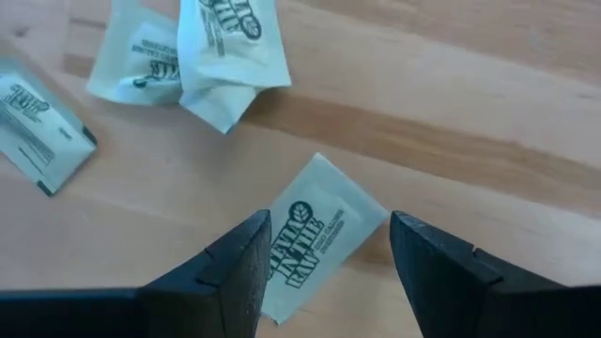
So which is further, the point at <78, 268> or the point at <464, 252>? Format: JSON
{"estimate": "point at <78, 268>"}
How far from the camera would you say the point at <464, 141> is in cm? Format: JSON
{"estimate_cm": 10.9}
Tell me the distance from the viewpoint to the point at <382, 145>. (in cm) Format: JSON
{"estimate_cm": 11.0}
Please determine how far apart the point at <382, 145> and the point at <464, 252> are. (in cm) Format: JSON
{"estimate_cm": 4.7}
